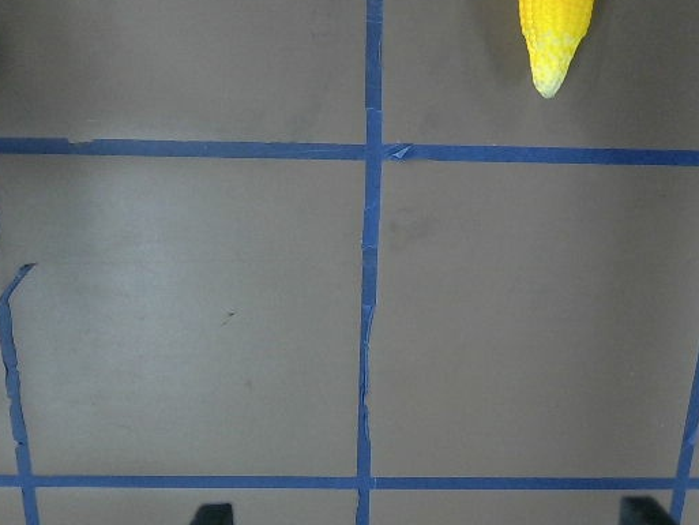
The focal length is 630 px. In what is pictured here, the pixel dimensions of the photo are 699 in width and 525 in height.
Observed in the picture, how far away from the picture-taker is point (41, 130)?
39.8cm

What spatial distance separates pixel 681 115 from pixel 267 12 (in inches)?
10.30

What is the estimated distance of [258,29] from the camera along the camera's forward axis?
383mm

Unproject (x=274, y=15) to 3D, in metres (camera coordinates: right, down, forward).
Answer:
(-0.044, -0.145, 0.381)

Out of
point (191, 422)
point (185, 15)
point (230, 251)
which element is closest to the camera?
point (185, 15)

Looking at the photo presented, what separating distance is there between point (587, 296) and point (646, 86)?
0.450ft

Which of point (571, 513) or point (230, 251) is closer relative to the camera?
point (230, 251)

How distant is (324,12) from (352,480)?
314 millimetres

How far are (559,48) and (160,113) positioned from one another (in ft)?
0.778

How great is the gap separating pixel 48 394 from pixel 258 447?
148 mm

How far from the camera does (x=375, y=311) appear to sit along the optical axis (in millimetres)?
423

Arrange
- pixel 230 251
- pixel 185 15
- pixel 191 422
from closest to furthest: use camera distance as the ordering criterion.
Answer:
pixel 185 15
pixel 230 251
pixel 191 422

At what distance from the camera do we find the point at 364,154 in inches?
15.71

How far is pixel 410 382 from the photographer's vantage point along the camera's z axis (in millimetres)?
435

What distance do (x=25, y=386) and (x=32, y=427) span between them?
31 millimetres

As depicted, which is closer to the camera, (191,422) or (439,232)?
(439,232)

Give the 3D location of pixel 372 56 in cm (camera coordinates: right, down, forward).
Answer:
(1.4, -12.4, 38.5)

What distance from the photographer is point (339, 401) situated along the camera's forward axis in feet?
1.439

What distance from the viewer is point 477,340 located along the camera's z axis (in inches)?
16.82

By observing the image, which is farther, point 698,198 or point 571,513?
point 571,513

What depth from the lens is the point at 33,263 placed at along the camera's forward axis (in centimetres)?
41.8

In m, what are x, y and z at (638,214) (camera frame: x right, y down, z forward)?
(0.188, -0.031, 0.405)

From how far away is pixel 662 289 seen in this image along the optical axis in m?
0.417
